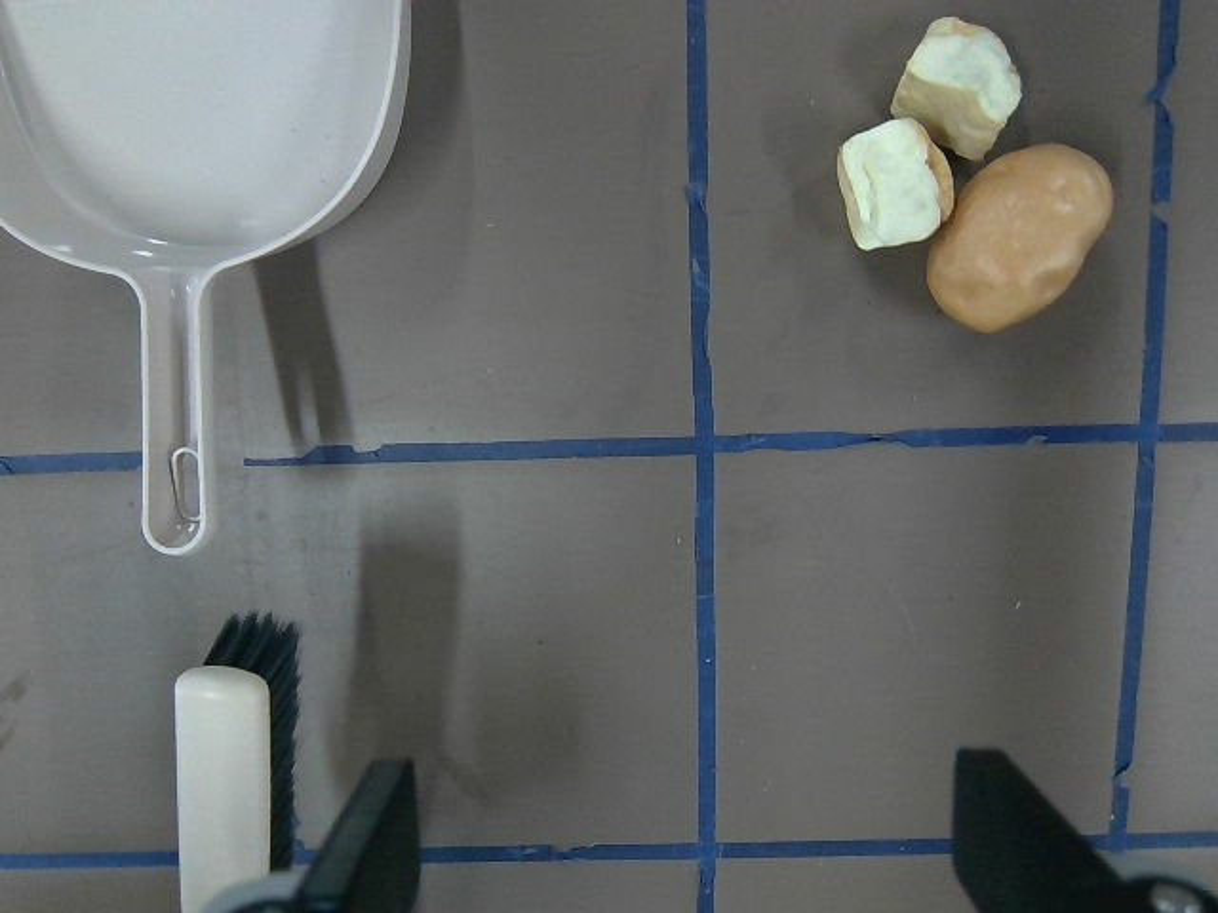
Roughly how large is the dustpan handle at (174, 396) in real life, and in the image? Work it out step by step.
True size ≈ 13.2 cm
Edge pixels: (169, 271), (181, 555)
Size in the image = sqrt((181 - 169)^2 + (555 - 271)^2) = 284 px
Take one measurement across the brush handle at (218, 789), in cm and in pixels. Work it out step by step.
True size ≈ 3.8 cm
Edge pixels: (177, 789), (269, 789)
Size in the image = 269 - 177 = 92 px
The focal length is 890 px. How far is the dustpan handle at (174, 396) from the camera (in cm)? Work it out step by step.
Depth = focal length * true size / size in the image = 890 * 13.2 / 284 = 41.4 cm
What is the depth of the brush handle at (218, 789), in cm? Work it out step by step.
Depth = focal length * true size / size in the image = 890 * 3.8 / 92 = 36.8 cm
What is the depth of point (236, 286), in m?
0.47
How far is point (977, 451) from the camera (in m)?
0.47
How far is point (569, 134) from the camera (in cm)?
45.1
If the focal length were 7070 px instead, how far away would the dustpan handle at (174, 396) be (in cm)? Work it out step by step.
Depth = focal length * true size / size in the image = 7070 * 13.2 / 284 = 328.6 cm
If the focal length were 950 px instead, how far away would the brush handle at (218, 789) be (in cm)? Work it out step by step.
Depth = focal length * true size / size in the image = 950 * 3.8 / 92 = 39.2 cm
